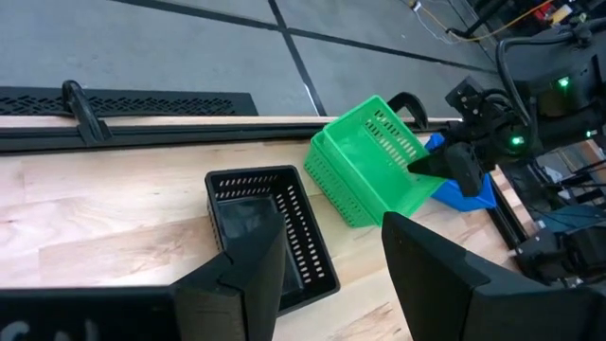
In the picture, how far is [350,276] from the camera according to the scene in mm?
418

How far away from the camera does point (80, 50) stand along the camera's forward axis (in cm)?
127.8

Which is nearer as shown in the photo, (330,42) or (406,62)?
(330,42)

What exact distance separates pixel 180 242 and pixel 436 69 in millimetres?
3424

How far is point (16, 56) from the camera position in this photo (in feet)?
3.74

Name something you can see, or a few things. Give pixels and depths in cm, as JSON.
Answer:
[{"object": "black basket", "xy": [242, 210], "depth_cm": 37.8}]

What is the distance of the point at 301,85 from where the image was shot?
1.92m

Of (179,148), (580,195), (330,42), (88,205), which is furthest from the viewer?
(580,195)

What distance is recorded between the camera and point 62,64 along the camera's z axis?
1.21 metres

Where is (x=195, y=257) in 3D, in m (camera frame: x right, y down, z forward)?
(-0.119, 0.090, 0.328)

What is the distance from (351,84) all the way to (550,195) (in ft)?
6.38

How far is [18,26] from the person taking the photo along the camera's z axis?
119.6 centimetres

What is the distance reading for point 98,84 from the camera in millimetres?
1252

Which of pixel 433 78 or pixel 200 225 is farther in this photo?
pixel 433 78

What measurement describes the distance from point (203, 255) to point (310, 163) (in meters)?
0.20

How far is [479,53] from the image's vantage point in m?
4.21

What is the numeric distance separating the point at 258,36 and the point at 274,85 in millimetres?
389

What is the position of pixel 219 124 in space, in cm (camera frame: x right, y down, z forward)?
(-11.6, -6.6, 40.9)
